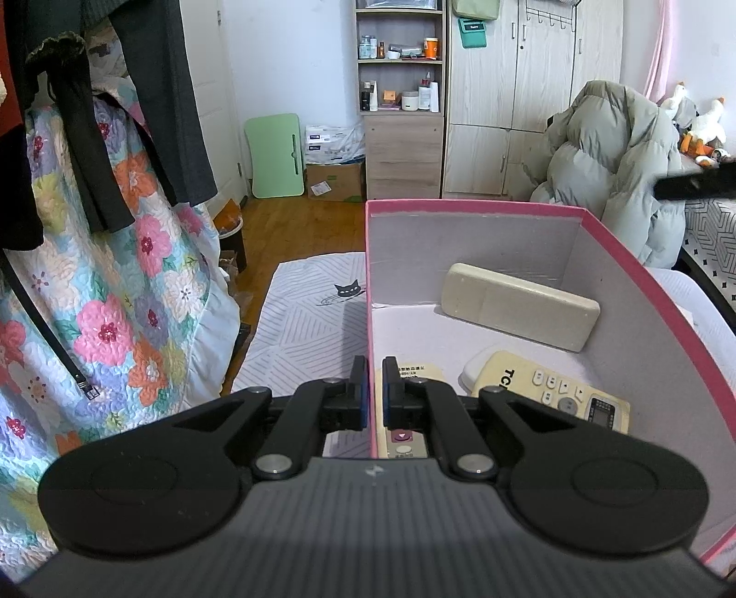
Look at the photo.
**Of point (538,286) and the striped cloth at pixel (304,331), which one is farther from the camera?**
the striped cloth at pixel (304,331)

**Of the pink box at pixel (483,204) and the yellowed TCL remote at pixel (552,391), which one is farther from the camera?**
the pink box

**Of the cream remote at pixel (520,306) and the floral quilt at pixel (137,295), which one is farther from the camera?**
the floral quilt

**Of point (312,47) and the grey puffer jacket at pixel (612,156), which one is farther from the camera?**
point (312,47)

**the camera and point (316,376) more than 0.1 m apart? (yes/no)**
yes

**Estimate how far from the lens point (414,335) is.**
about 296 mm

